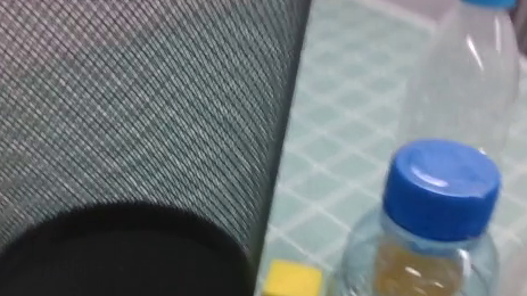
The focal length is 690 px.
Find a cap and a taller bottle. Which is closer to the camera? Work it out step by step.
Cap: pixel (443, 183), depth ≈ 24.3 cm
Taller bottle: pixel (463, 85), depth ≈ 39.3 cm
Depths: 24.3 < 39.3
Closer to the camera: cap
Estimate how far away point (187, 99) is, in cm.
27.8
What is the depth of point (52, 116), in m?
0.269
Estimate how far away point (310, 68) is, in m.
0.750
